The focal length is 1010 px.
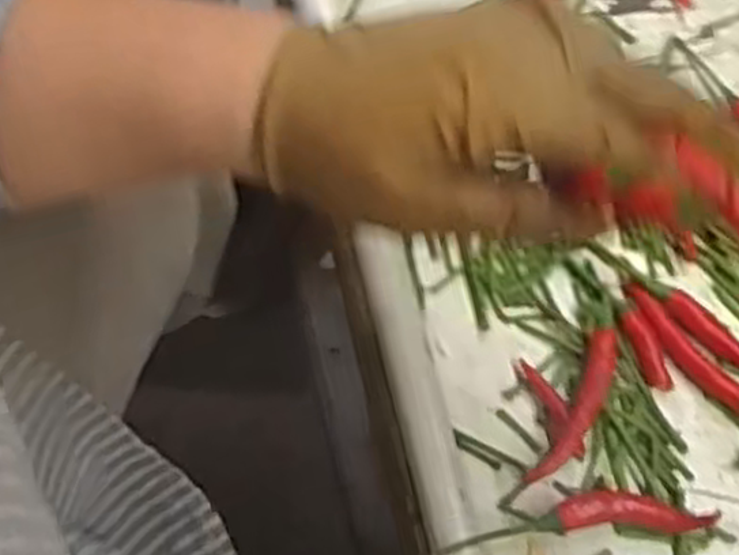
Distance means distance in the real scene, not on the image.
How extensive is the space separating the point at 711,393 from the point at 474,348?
9.8 cm

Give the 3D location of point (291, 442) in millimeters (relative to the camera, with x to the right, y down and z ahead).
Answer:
(-93, 195, 1211)

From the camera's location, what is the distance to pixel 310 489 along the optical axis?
1.186 meters

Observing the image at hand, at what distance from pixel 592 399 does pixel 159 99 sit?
0.215 m

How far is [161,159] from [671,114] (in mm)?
166

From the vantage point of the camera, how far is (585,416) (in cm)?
41.5

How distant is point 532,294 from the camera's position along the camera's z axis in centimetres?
44.2

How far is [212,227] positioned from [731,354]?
0.258 meters

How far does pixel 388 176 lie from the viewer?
0.290 meters

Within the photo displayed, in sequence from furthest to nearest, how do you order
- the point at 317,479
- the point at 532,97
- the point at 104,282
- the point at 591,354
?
the point at 317,479, the point at 104,282, the point at 591,354, the point at 532,97

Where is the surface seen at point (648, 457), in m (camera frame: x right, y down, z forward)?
(0.112, 0.072, 0.424)

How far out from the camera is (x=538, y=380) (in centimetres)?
43.2

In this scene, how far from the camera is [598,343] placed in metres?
0.426

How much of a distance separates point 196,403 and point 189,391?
0.019 metres

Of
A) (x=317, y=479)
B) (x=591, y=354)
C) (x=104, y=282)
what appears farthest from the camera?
(x=317, y=479)

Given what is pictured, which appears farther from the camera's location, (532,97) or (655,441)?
(655,441)

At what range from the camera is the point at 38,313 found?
17.76 inches

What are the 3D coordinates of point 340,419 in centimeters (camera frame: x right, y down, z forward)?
(-2.4, 11.3, 81.9)

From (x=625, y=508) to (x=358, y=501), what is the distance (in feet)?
1.288

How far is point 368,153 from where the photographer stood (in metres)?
0.288

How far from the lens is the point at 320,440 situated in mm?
1205

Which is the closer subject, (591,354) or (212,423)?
(591,354)

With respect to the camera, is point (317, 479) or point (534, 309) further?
point (317, 479)
